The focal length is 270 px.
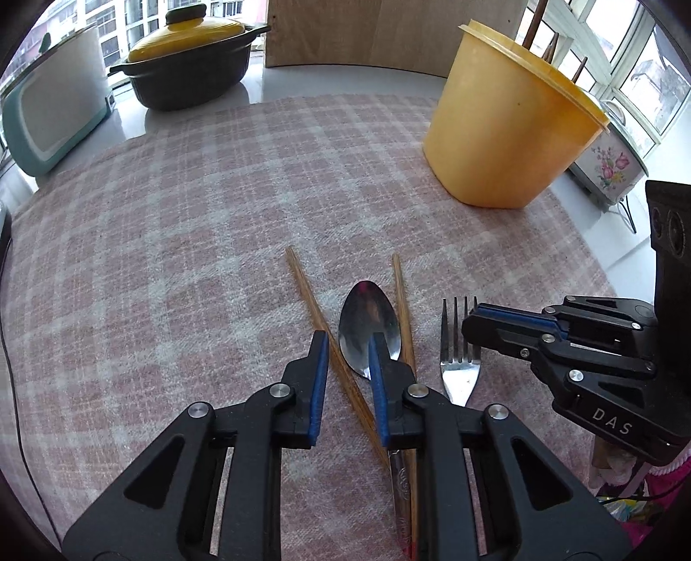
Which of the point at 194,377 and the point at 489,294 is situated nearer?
the point at 194,377

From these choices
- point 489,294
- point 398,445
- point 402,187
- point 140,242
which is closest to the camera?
point 398,445

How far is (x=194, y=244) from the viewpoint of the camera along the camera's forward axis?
0.147 m

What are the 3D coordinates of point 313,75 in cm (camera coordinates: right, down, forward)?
(-4.6, -27.3, 29.3)

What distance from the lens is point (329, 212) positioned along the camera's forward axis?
0.178m

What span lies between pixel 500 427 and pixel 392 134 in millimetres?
259

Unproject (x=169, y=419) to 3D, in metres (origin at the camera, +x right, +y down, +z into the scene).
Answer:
(-0.093, 0.076, 0.100)

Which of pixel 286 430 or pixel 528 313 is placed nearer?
pixel 286 430

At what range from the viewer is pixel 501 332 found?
11.8 centimetres

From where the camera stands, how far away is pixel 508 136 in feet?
0.463

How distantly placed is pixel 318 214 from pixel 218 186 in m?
0.078

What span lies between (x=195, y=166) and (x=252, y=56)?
306 millimetres

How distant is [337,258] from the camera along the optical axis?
0.163 m

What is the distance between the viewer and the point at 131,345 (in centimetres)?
11.1

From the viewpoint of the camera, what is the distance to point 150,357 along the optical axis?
0.112m

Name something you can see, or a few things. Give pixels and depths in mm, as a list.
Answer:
- shiny silver metal spoon [367,322]: 139 mm
- tall yellow plastic tub [505,130]: 138 mm
- silver metal fork [461,377]: 136 mm
- pink-and-white plaid woven cloth [182,242]: 146 mm

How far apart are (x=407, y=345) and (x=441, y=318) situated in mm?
32

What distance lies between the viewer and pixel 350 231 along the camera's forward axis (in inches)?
6.84
